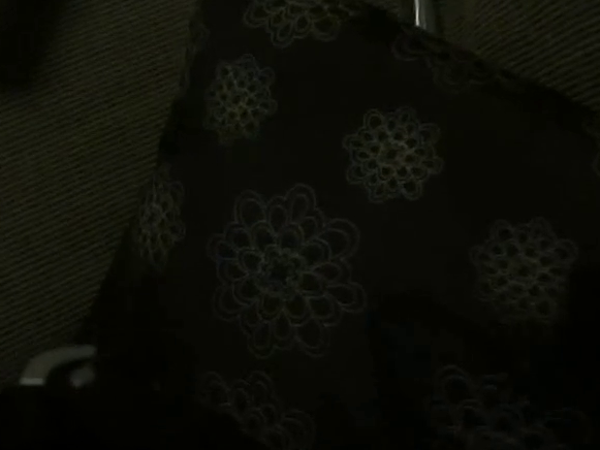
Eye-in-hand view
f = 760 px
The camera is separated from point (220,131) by 452 millimetres.
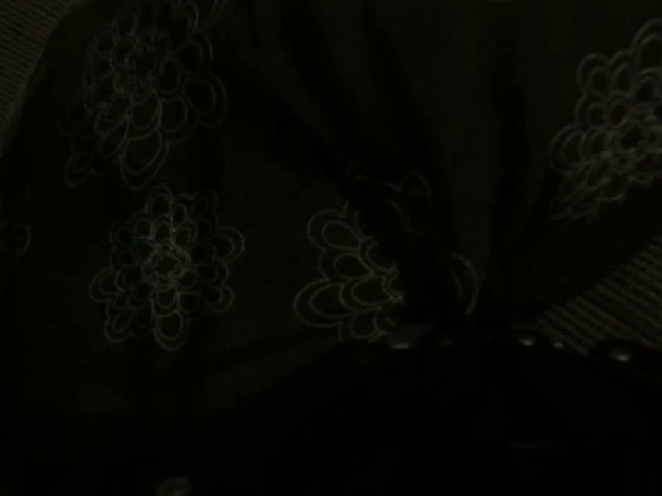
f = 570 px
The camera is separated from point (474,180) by 140 millimetres.
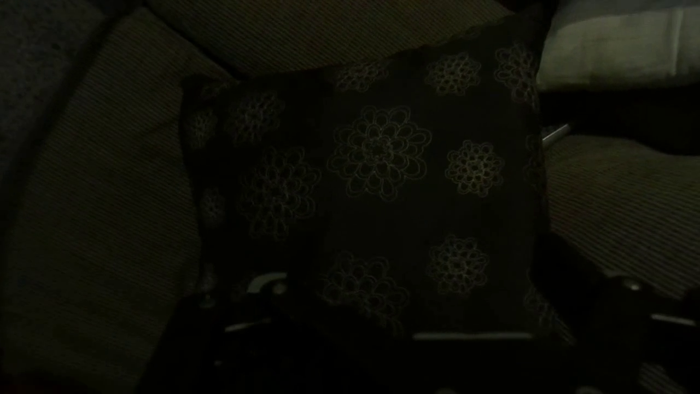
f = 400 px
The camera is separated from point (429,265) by 356 millimetres.
